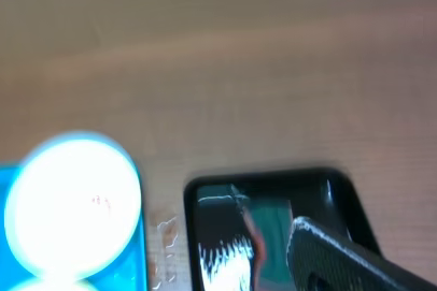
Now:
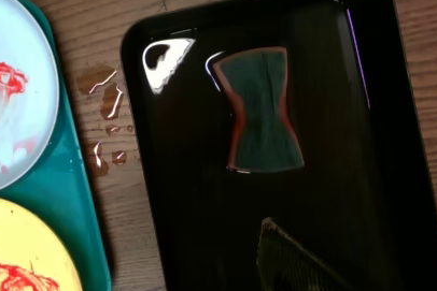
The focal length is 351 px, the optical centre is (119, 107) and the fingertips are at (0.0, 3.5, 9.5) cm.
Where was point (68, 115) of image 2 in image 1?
[140, 238]
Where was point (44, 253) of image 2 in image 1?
out of view
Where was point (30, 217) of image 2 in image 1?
out of view
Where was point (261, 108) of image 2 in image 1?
[275, 246]
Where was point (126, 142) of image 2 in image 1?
[177, 266]
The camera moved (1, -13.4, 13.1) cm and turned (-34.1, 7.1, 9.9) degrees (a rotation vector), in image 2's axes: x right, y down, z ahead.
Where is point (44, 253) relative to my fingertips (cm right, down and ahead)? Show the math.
Same point in image 1: out of view, so can't triangulate
Depth by eye ≈ 29.9 cm
Right of the camera ≈ -6.4 cm
Down from the camera ≈ 12.6 cm
From the fingertips = (right, down, depth) - fingertips = (-6.4, 12.6, 29.9) - (0.0, 3.5, 9.5) = (-6.4, 9.1, 20.4) cm
Would the fingertips close on that exact spot? no
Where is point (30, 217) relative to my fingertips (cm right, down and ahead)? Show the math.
Same point in image 1: out of view, so can't triangulate
Depth by eye ≈ 29.7 cm
Right of the camera = (x - centre x) · depth / focal length = (30 - 119) · 29.7 / 351 = -7.5 cm
Down from the camera = (y - centre y) · depth / focal length = (217 - 107) · 29.7 / 351 = 9.3 cm
From the fingertips = (right, down, depth) - fingertips = (-7.5, 9.3, 29.7) - (0.0, 3.5, 9.5) = (-7.5, 5.8, 20.2) cm
Would the fingertips close on that exact spot? no
